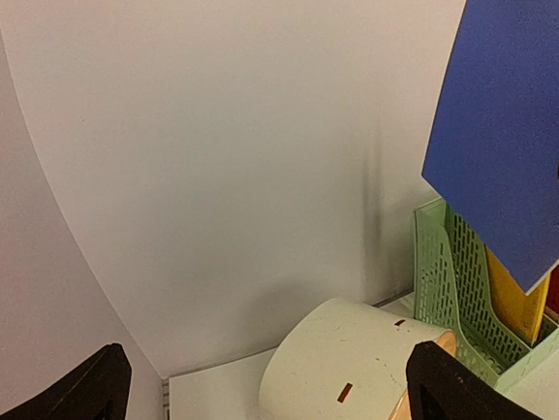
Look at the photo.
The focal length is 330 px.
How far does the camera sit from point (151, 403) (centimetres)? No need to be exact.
54 centimetres
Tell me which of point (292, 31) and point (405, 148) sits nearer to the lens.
point (292, 31)
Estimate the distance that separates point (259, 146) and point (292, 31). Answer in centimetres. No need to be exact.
20 centimetres
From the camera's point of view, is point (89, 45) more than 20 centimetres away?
yes
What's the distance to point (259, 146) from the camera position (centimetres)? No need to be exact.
53 centimetres
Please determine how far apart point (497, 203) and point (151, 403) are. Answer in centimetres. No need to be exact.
67 centimetres
